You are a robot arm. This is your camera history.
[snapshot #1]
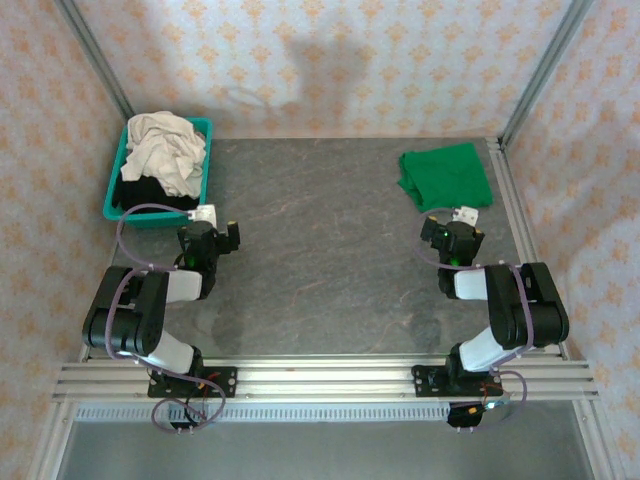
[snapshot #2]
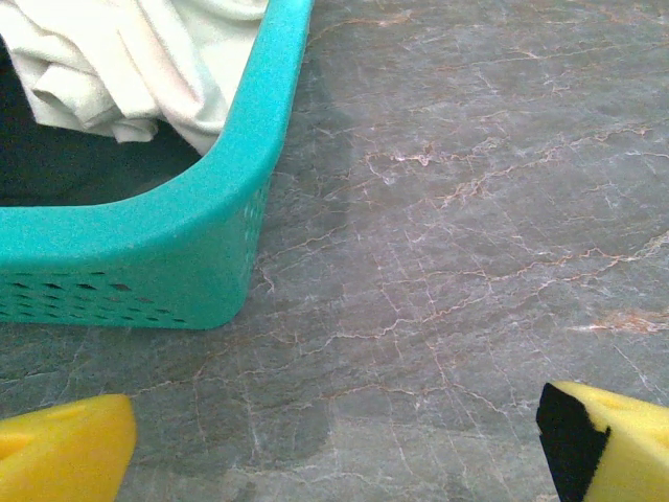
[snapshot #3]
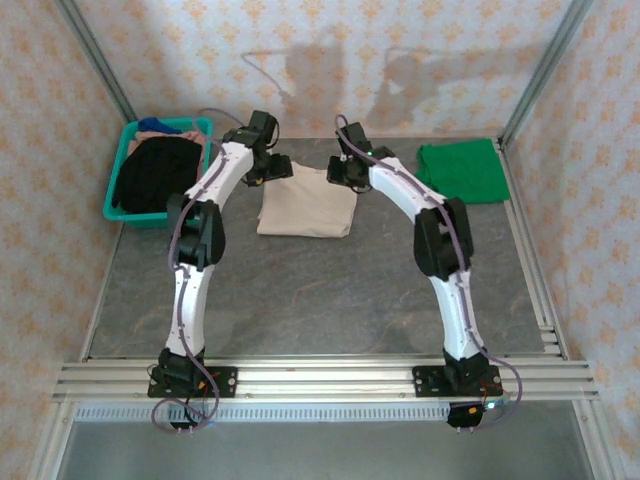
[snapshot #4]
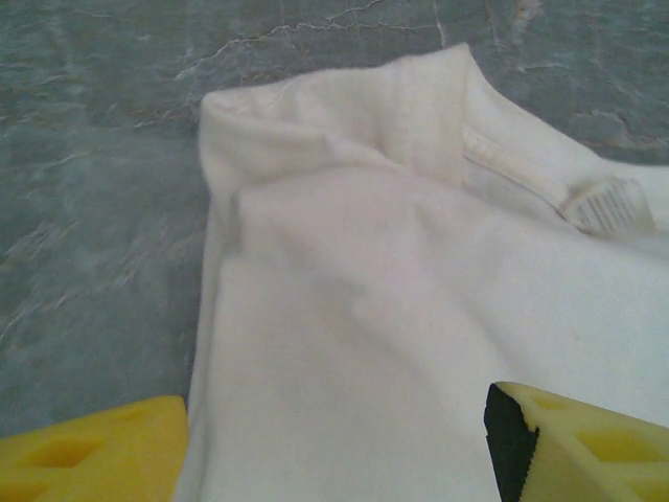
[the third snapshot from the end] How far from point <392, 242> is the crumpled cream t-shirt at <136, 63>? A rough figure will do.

13 cm

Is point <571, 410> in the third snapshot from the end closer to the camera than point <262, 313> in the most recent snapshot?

Yes

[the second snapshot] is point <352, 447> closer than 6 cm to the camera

No

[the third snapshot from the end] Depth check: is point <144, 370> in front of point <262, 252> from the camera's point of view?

Yes

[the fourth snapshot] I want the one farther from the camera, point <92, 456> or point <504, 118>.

Point <504, 118>

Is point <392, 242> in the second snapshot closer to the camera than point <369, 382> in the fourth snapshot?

No

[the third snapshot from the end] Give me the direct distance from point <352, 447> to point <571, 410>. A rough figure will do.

8 cm

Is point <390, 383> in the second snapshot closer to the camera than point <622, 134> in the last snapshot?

Yes

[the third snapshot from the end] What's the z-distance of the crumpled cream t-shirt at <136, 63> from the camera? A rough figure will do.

15 cm

